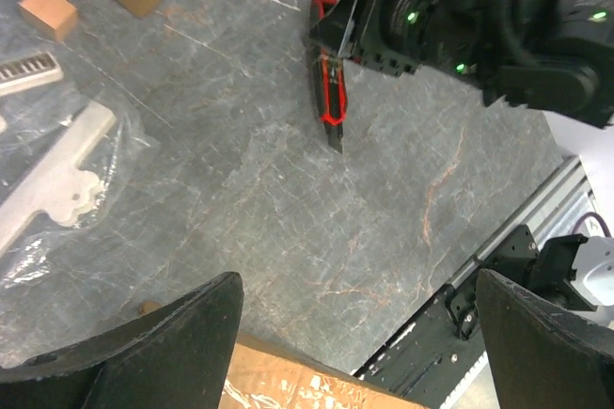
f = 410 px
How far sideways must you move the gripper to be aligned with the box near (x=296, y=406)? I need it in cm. Left: 3.7 centimetres.
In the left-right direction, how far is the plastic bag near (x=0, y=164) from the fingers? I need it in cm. Left: 26.6 centimetres.
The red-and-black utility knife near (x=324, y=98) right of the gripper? No.
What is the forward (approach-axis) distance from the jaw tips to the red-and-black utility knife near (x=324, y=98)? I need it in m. 0.292 metres.
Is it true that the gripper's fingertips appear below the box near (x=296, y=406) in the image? No.
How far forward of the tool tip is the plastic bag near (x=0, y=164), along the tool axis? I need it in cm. 14.7 centimetres.
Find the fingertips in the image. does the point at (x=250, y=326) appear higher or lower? Lower.
